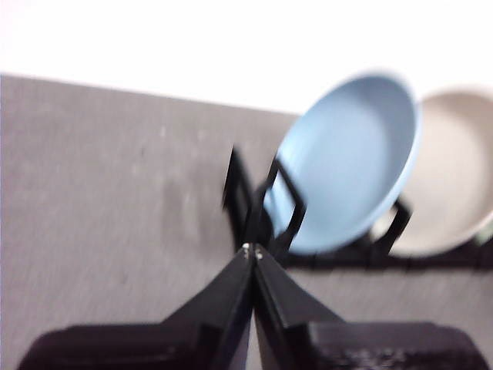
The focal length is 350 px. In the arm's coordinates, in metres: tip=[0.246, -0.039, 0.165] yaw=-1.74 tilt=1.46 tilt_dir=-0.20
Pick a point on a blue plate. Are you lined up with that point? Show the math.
Blue plate: at (350, 161)
Going straight down, the gripper lands: below the picture
Gap right in the picture: about 0.120 m
Gap up in the picture: about 0.248 m
Picture right, in the arm's axes = (cos(yaw), sin(yaw)) = (cos(-1.74), sin(-1.74)) = (-0.168, -0.986)
Picture up, in the arm's axes = (-sin(yaw), cos(yaw)) = (0.986, -0.168)
Move = gap right * picture right + gap up * picture up = 0.120 * (-0.168, -0.986) + 0.248 * (0.986, -0.168) = (0.224, -0.160) m
New position = tip + move = (0.246, -0.039) + (0.224, -0.160) = (0.470, -0.199) m
Length of the move = sqrt(0.224^2 + (-0.160)^2) = 0.275 m
Lined up (within 0.02 m)? 0.275 >= 0.02, so no
